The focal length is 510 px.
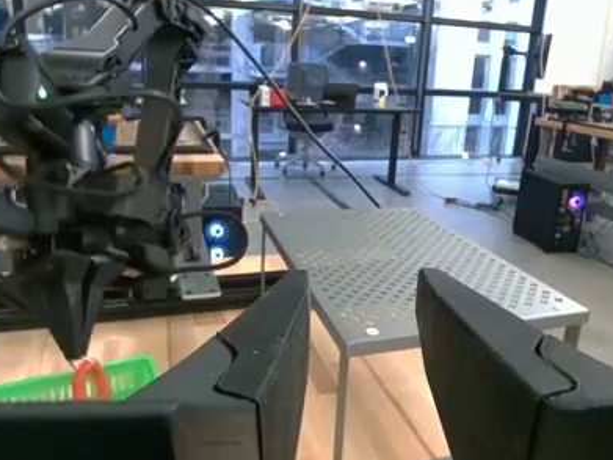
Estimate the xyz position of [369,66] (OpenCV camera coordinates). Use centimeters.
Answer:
(55.2, -143.2, 444.2)

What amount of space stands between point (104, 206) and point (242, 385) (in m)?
0.37

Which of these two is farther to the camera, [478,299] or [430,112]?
[430,112]

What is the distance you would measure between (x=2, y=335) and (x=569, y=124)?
346.0cm

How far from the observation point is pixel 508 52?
4657 millimetres

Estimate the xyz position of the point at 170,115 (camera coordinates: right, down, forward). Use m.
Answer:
(-0.136, -0.115, 0.516)

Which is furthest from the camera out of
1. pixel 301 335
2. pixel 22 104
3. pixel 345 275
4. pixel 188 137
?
pixel 188 137

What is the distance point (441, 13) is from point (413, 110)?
0.99 metres

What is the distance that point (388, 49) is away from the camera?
14.578 feet

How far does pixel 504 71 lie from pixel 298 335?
5.24 meters

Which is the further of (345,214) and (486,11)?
(486,11)

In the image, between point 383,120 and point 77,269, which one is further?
point 383,120

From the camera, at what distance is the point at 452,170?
4.98m

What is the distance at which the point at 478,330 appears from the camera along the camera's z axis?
78mm

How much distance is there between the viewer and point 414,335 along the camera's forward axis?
37.4cm

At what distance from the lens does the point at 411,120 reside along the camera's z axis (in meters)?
4.72

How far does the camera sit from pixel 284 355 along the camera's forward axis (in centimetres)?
7.1

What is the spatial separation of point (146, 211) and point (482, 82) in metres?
4.85

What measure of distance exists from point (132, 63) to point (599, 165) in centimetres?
354.7

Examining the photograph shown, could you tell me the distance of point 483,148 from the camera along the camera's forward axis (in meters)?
4.92

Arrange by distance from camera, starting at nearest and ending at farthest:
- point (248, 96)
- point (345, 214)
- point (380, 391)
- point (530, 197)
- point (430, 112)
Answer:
point (380, 391) < point (345, 214) < point (530, 197) < point (248, 96) < point (430, 112)

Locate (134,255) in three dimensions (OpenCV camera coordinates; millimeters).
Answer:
(-147, 21, 445)

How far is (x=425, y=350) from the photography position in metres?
0.10
